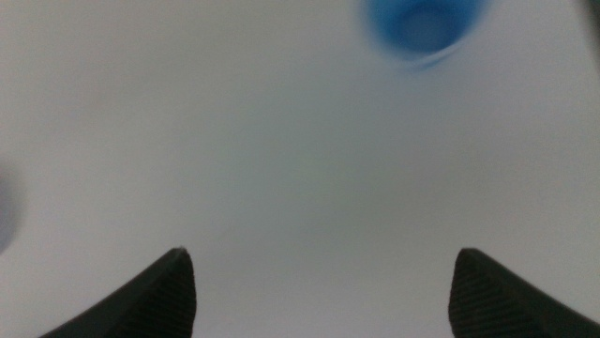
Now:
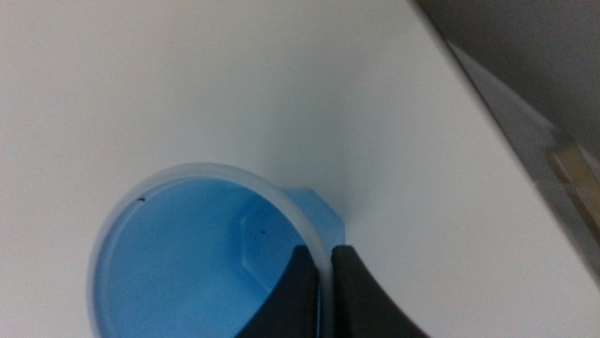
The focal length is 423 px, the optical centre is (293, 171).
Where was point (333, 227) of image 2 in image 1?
[438, 47]
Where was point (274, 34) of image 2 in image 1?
out of view
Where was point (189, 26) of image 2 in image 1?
out of view
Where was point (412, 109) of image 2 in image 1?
out of view
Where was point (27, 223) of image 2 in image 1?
[226, 40]
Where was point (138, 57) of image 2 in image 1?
out of view
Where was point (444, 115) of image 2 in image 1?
out of view
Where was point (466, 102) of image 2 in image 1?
out of view
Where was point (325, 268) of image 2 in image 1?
on the gripper
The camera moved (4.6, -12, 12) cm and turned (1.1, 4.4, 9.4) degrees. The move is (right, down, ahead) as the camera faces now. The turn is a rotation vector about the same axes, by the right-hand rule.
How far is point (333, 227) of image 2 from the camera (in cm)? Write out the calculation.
Same point in image 1: (438, 47)
Lens distortion: small
Without the rotation = (438, 47) rotated by (-1.1, -4.4, -9.4) degrees = (381, 39)
Parallax in y = 39 − 227 = -188 px
Pixels from centre = 39 − 171 = -132 px
Depth = (focal length × move down − pixels from centre × move ahead) ÷ parallax = (423 × (-12) − (-132) × 12) ÷ (-188) = (-5076 − (-1584)) ÷ (-188) = -3492 ÷ (-188) = 18.6 cm
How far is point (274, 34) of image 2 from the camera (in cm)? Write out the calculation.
Same point in image 1: out of view, so can't triangulate
Depth by eye ≈ 19.5 cm
